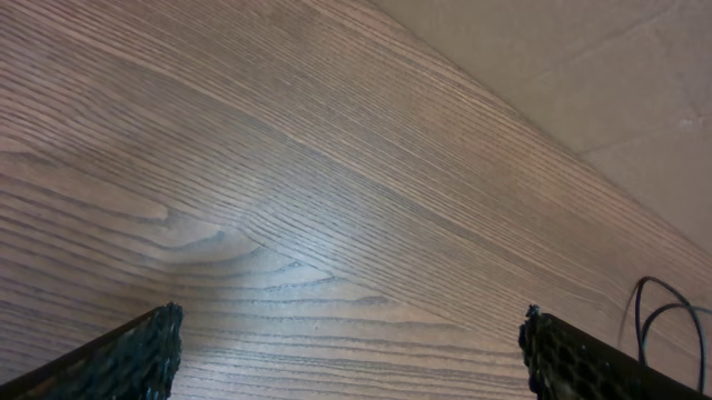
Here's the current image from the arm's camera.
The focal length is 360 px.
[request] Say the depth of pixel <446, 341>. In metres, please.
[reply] 0.334 m.
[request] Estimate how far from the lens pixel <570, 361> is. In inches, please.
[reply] 3.1 in.
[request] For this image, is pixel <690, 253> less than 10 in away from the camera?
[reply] No.
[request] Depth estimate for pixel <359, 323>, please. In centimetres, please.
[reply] 29.9 cm.
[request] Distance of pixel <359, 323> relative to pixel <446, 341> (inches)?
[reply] 3.7 in.
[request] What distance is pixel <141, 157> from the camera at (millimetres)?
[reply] 246 mm.
